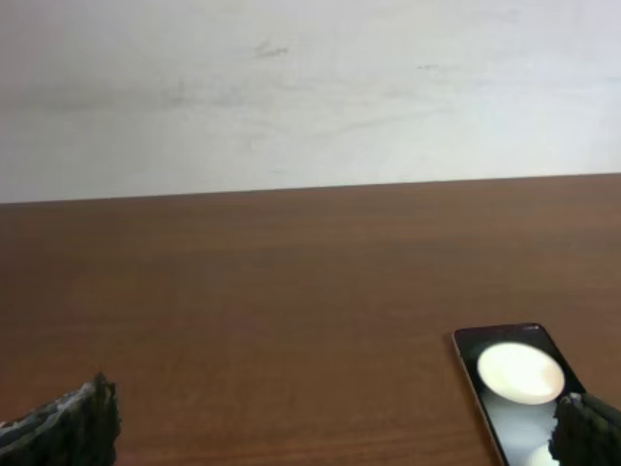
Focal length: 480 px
Query: After a 41 centimeters push forward along its pointing axis, is the end effector still shy of the phone at <522, 377>?
Result: no
Query: How far left/right must the TCP travel to sit in line with the phone at <522, 377>, in centimetres?
Result: It comes to 12.0 centimeters to the right.
